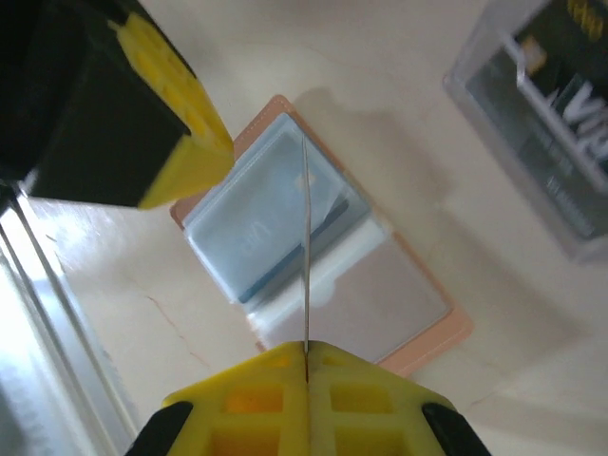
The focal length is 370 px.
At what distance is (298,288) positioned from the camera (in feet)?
0.66

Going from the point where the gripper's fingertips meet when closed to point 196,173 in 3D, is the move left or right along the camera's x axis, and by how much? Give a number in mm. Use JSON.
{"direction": "left", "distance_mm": 40}

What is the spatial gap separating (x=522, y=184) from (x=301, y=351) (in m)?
0.14

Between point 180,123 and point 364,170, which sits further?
point 364,170

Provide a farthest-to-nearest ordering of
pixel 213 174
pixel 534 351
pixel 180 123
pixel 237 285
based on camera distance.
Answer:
pixel 237 285 > pixel 534 351 > pixel 213 174 > pixel 180 123

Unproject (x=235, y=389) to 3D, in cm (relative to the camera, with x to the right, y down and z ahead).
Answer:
(-1.3, 3.0, 7.0)

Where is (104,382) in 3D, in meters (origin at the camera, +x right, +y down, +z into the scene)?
(-0.145, 0.113, 0.271)

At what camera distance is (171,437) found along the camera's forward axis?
0.178 feet

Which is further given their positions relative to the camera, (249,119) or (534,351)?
(249,119)

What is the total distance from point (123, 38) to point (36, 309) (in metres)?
0.26

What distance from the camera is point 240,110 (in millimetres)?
225

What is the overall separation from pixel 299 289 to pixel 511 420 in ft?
0.39

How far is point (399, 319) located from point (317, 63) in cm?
14.3

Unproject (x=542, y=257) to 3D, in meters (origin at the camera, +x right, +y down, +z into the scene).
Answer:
(0.109, 0.013, 0.167)

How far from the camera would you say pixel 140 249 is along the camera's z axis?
0.848 ft

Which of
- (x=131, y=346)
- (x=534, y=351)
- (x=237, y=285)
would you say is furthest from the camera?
(x=131, y=346)

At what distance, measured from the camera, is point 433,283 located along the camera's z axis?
18.5 cm

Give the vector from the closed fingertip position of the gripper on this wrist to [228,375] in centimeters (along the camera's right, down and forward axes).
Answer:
(-1.6, -0.5, -2.1)

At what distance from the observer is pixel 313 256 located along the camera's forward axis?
0.20m

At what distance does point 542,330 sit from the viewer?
6.61 inches

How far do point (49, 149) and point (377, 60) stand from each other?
0.507 ft

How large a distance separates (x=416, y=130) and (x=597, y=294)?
0.355 feet

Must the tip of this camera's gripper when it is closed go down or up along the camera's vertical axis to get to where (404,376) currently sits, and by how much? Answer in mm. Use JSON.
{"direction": "down", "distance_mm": 39}

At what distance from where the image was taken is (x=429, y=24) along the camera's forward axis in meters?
0.18

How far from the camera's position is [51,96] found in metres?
0.11

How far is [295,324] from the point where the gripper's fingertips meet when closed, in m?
0.11

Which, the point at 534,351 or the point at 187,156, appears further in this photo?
the point at 534,351
